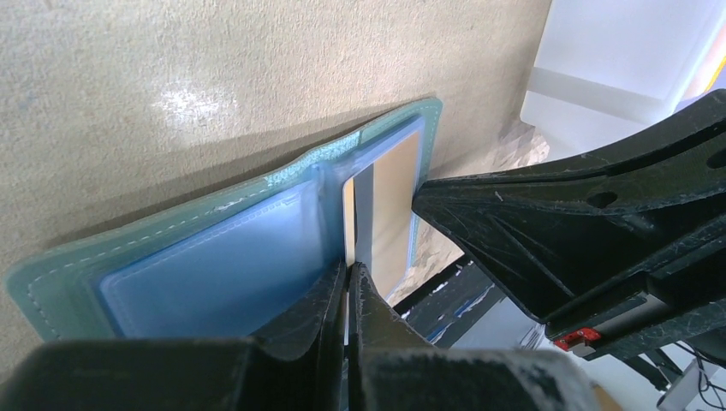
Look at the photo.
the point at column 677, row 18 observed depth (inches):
6.5
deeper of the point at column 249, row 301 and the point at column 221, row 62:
point at column 249, row 301
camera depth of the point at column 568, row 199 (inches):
5.4
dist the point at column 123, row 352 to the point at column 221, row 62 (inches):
3.3
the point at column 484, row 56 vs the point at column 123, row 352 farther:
point at column 484, row 56
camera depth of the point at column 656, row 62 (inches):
7.0
